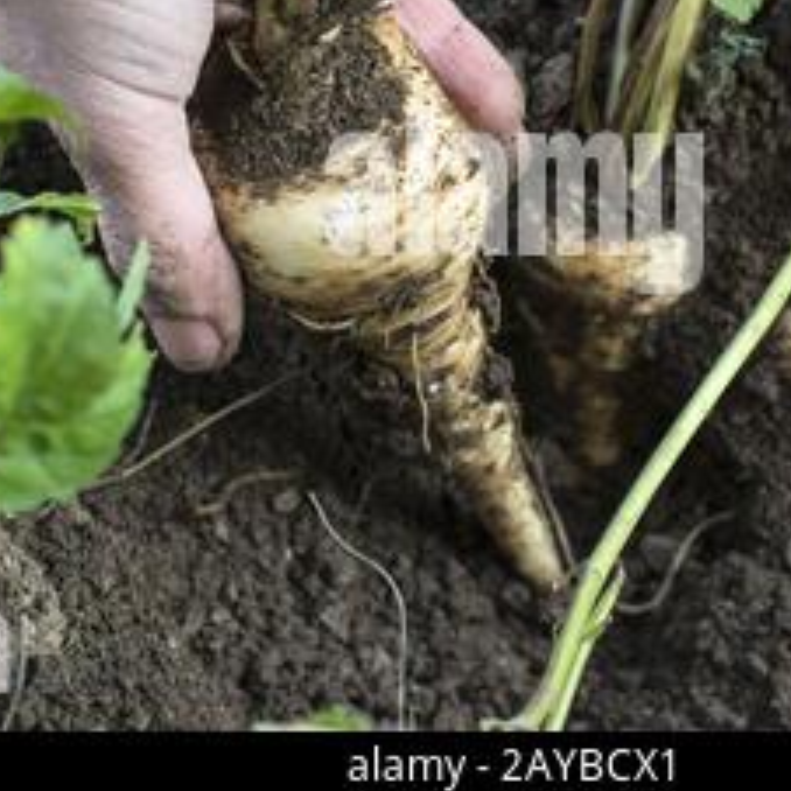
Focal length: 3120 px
### what depth is the parsnip root located at (404, 285) at
[m] Roughly is fine.
0.74

### Estimate how far from the lens the green stem located at (670, 453) is. [m] Roughly is fine.
0.73

### How far does the camera sit from point (166, 477)? [m] Roughly is fine.
0.77

### Less than 0.4 meters from the camera: is that where point (271, 85) is?
No

### What depth would a depth sensor at the camera report for point (579, 232)? [m] Roughly is fine.
0.78

### What is the depth value of point (610, 208)? [m] Roughly is fine.
0.78

### Work out how far the parsnip root located at (404, 285) is from the green stem located at (670, 453). [m] Roughly is fine.
0.08

### Calculate the distance from point (166, 477) to point (579, 232). [m] Roughly is fine.
0.12

